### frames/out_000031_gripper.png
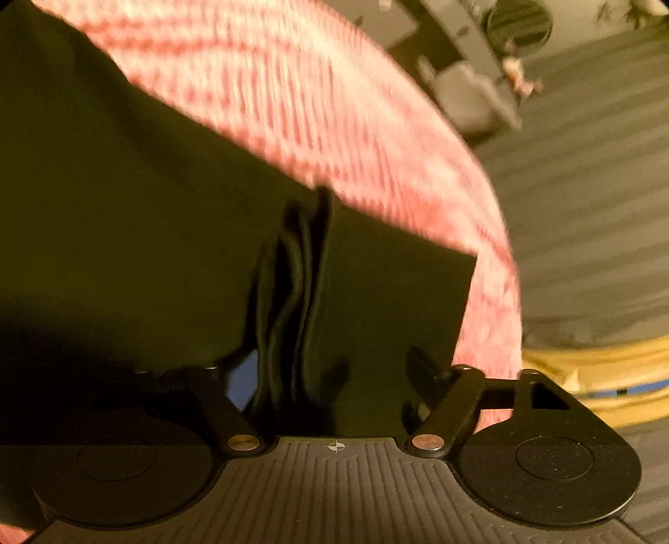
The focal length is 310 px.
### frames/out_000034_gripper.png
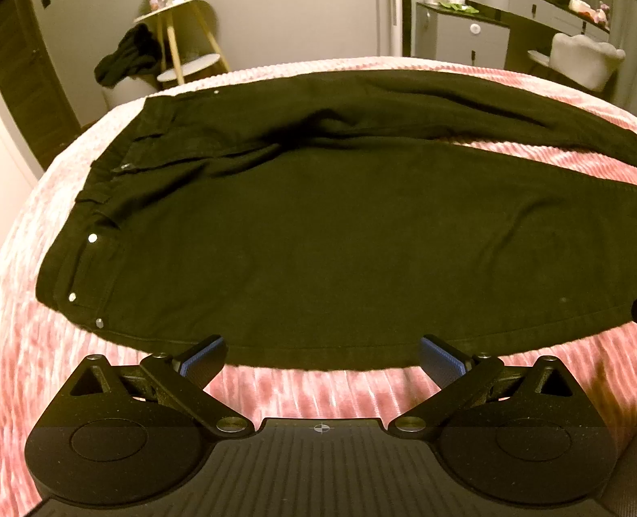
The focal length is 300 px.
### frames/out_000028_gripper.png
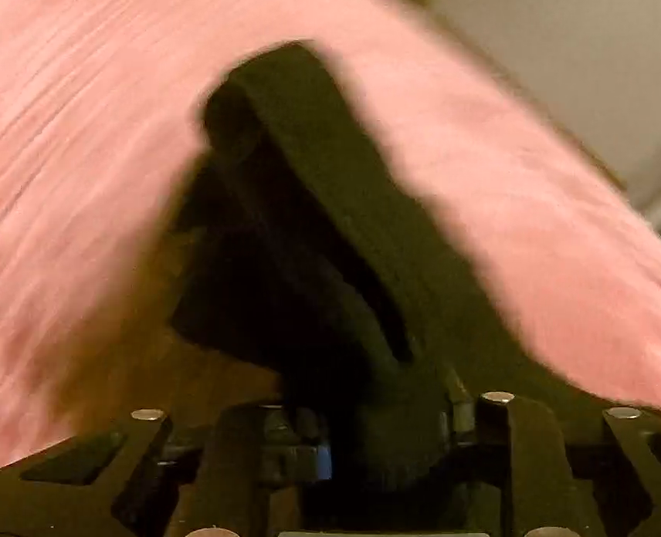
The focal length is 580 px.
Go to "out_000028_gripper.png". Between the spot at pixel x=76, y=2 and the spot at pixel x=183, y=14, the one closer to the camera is the spot at pixel x=76, y=2.
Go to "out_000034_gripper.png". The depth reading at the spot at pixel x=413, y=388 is 6.6 inches.
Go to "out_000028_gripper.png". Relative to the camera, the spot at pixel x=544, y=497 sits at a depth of 2.6 inches.
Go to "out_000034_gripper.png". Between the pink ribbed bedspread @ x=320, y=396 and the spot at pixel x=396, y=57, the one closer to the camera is the pink ribbed bedspread @ x=320, y=396.
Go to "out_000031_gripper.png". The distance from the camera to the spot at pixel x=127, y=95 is 4.3 inches.
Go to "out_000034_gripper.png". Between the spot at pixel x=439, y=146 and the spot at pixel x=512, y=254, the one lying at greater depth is the spot at pixel x=439, y=146.
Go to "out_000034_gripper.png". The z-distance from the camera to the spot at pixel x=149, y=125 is 14.5 inches.
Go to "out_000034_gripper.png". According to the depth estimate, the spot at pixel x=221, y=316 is 7.9 inches from the camera.
